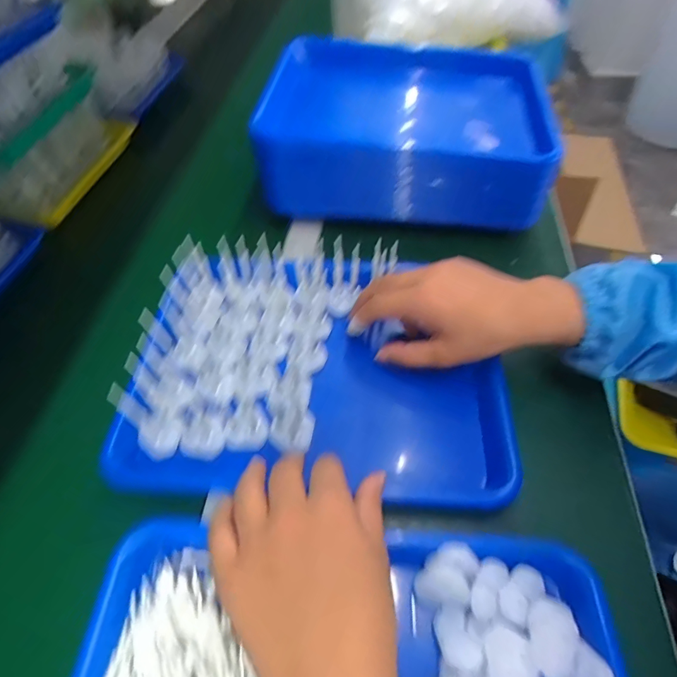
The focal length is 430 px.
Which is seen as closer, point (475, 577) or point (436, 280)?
point (475, 577)

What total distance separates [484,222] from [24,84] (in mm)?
570

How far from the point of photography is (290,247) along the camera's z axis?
0.553 m

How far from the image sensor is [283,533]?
9.24 inches

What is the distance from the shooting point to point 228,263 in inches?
16.77

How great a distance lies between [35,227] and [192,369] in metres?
0.316

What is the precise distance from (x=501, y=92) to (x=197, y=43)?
1.407 metres

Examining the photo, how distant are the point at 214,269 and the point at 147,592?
273 mm

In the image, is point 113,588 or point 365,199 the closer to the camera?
point 113,588

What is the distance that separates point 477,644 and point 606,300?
25.8cm

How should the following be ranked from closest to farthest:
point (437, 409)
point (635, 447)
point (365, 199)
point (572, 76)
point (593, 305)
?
point (593, 305)
point (437, 409)
point (365, 199)
point (635, 447)
point (572, 76)

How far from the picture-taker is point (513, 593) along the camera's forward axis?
286 mm

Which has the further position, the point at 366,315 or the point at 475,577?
the point at 366,315

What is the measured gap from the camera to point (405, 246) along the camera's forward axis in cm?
54.4

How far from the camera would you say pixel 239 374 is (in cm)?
39.6

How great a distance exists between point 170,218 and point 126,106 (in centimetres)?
16.8

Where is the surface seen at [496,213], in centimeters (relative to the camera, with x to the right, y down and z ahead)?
(18.1, -14.3, 49.3)

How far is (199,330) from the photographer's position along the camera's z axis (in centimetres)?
41.3

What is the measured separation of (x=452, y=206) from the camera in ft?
1.622

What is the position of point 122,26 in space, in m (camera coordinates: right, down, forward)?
(-0.818, -1.179, 1.632)

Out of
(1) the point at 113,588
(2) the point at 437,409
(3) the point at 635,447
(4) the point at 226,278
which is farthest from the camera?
(3) the point at 635,447

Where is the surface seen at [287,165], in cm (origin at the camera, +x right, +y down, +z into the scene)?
(-5.6, -19.2, 47.7)

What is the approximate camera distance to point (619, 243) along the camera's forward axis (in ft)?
4.806
